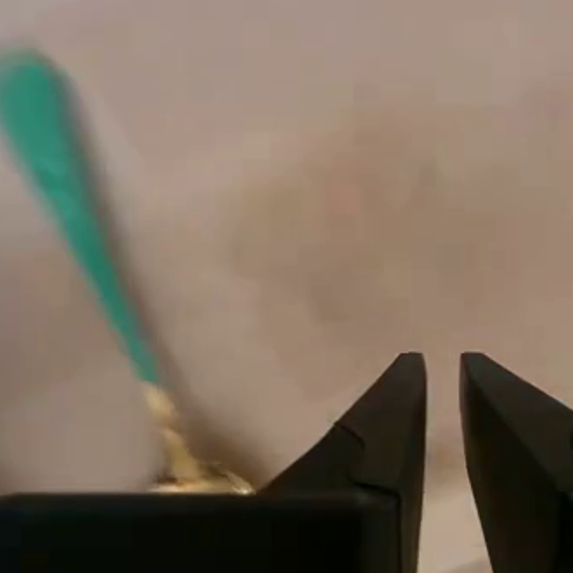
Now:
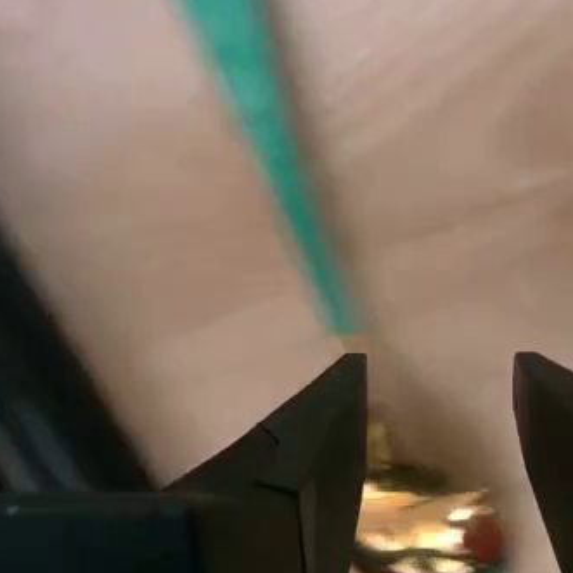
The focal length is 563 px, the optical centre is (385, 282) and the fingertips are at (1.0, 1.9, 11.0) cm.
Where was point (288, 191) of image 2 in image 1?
[102, 275]
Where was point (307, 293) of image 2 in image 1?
[124, 360]
